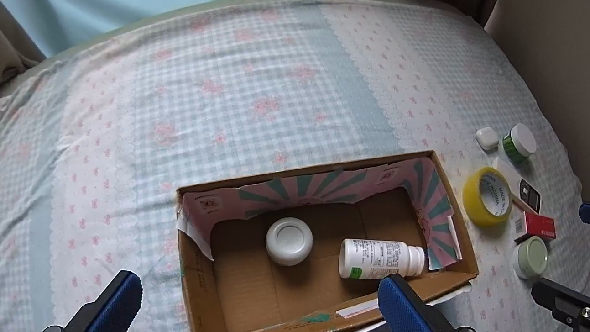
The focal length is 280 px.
Depth-wise, which is further back, the white jar or the checked blue-and-pink sheet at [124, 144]?

The checked blue-and-pink sheet is farther.

How much jaw opening does the white jar require, in inches?

About 2.2 inches across.

Could you tell me how far apart the open cardboard box at [211, 322] and the white jar at [289, 242] really are, in inches?

My estimate is 5.0 inches.

What's the length of the vector from the white pill bottle at [380, 259] to the checked blue-and-pink sheet, in inches?

Straight line: 16.9 inches.

Which is more close to camera, the white earbud case or the open cardboard box?

The open cardboard box is nearer.

